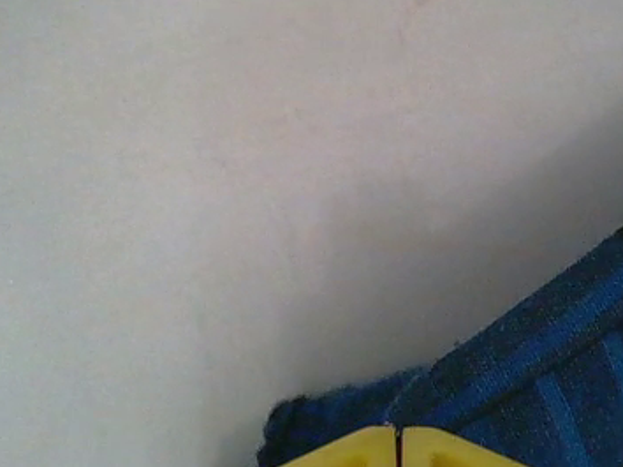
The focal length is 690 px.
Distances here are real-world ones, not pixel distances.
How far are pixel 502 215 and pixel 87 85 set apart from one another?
0.122 meters

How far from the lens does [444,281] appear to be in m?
0.191

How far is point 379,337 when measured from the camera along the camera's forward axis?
19.3 centimetres

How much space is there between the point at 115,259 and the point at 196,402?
46 millimetres

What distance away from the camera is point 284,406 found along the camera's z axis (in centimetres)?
19.2

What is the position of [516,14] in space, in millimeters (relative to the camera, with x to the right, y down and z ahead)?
(58, -62, 188)

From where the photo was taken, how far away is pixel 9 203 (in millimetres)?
203

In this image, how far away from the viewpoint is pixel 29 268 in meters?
0.203

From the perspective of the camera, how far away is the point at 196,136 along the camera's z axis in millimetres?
198

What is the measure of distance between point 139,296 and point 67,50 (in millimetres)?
72

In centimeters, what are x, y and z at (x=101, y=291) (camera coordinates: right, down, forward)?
(-5.8, 1.6, 20.1)

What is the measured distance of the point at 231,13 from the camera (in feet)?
0.644

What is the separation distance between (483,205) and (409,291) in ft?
0.104

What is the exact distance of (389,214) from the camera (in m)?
0.193

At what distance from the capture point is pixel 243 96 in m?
0.196

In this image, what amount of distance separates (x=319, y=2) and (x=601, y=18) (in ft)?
0.262

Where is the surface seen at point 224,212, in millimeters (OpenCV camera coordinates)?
(-24, -6, 197)
